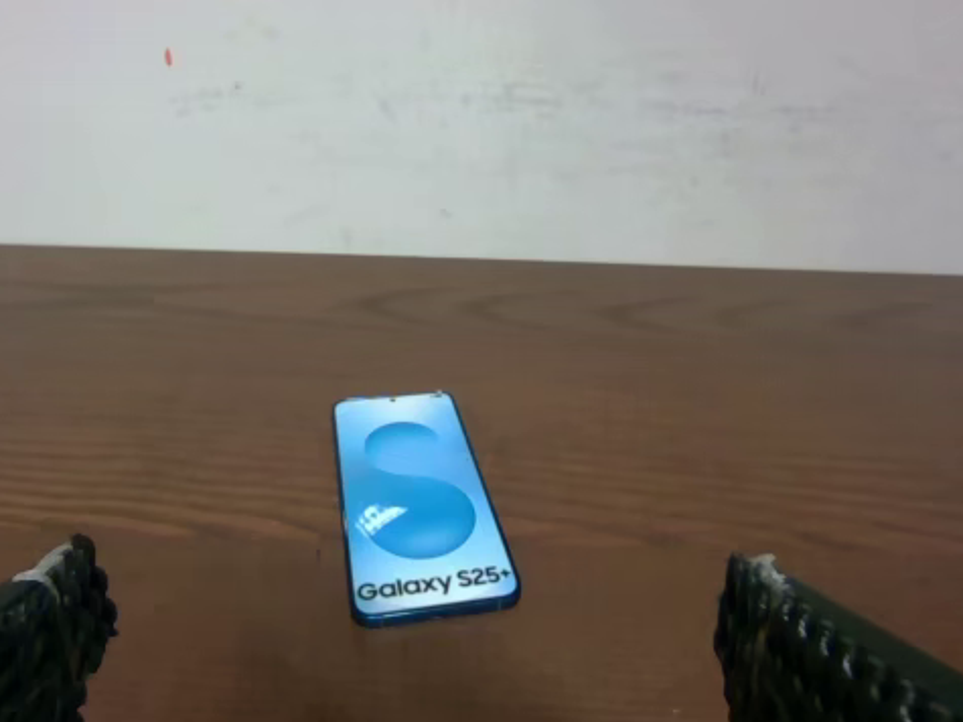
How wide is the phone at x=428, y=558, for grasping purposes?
Around 2.9 in
